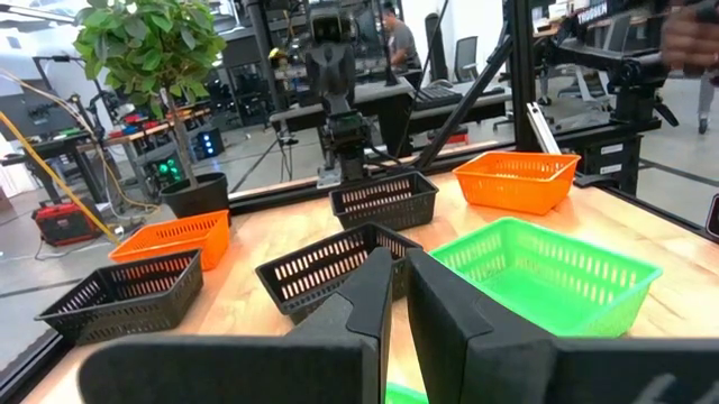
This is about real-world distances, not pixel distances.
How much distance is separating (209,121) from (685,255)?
522.4 centimetres

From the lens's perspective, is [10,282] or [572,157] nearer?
[572,157]

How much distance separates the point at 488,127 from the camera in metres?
1.16

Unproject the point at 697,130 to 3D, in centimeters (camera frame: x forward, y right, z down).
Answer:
(323.7, 300.8, -67.4)

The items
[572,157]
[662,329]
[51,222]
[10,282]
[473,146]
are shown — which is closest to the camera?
[662,329]

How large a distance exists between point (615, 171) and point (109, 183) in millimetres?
4871

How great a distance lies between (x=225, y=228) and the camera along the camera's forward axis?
601 millimetres

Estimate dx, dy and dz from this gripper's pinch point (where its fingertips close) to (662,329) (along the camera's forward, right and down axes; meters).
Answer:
(0.182, 0.233, 0.081)

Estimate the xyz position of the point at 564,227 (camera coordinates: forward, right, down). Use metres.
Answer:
(0.469, 0.262, 0.028)

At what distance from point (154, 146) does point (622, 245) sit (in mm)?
5365

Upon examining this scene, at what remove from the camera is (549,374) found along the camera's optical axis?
0.118 feet

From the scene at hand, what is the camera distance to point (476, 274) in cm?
38.9

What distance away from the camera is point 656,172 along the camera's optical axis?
2.60m

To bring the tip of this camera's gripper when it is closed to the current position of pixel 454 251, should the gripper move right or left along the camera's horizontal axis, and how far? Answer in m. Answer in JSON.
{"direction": "right", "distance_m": 0.084}

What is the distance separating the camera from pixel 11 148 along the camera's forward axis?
386.8 centimetres

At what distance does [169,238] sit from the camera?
2.048ft

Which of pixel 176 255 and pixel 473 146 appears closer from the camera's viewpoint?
pixel 176 255

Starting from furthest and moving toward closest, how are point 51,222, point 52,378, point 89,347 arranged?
1. point 51,222
2. point 89,347
3. point 52,378

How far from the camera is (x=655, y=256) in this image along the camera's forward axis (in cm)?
37.8

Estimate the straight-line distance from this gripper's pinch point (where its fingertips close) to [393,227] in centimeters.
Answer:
43.6

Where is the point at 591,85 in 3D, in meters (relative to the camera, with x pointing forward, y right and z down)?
(3.893, 2.473, -1.295)

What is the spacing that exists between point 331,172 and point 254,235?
26.7 cm

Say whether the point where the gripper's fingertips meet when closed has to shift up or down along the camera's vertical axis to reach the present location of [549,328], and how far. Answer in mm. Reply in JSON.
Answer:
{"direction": "down", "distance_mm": 88}

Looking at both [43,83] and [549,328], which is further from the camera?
[43,83]

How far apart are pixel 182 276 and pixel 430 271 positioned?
42.0 cm

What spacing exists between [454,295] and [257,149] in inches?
207.39

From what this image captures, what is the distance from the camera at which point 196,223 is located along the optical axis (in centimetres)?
62.4
